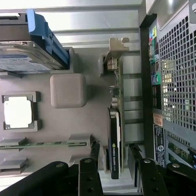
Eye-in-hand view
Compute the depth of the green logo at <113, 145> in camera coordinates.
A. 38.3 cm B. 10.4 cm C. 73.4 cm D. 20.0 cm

D. 20.0 cm

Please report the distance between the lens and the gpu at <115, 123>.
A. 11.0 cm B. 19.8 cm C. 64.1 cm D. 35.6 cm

B. 19.8 cm

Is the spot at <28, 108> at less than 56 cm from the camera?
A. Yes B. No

A. Yes

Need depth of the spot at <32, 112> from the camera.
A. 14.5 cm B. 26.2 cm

B. 26.2 cm

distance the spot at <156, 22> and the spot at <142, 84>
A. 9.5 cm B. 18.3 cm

A. 9.5 cm

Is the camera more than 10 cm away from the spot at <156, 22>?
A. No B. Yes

B. Yes

